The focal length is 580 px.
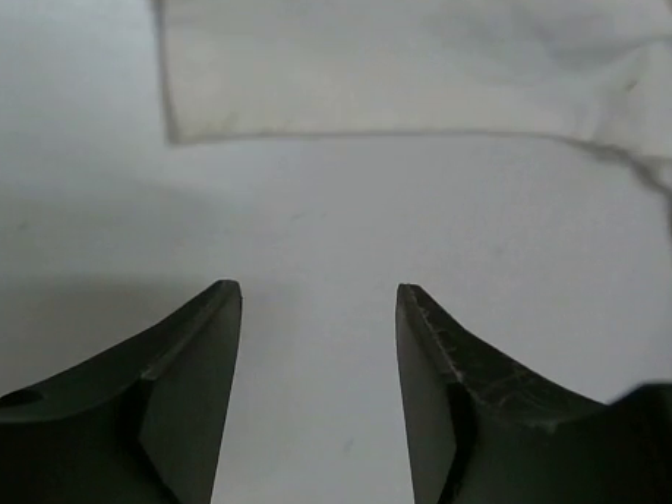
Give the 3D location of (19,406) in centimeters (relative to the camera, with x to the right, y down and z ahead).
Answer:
(-3.8, 1.9, 6.9)

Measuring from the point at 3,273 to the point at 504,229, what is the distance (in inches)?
8.78

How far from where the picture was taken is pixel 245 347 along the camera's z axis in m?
0.240

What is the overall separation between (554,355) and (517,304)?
0.160 feet

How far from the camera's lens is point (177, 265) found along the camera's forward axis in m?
0.219

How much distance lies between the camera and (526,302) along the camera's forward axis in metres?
0.313

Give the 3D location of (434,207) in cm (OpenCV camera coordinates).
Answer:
(4.6, -2.1, 26.9)

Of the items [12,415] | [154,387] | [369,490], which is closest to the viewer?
[12,415]

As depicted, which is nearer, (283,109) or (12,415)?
(12,415)

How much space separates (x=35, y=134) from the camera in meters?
0.186

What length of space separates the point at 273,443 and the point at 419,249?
0.360ft

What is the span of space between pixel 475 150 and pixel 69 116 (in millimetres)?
177

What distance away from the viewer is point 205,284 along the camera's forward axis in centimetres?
22.6

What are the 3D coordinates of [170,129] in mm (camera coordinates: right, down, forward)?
(-60, -44, 206)

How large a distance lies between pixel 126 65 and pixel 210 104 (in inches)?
1.24

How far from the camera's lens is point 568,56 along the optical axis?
288 mm

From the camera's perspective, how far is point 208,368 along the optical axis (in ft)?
0.384

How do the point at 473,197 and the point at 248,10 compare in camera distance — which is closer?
the point at 248,10

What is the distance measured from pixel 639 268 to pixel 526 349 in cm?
9.8

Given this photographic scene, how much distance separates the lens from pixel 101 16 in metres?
0.187

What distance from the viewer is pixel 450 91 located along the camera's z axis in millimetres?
259

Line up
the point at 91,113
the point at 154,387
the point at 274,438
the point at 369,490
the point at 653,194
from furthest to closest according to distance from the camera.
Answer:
1. the point at 653,194
2. the point at 369,490
3. the point at 274,438
4. the point at 91,113
5. the point at 154,387

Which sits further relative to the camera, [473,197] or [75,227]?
[473,197]
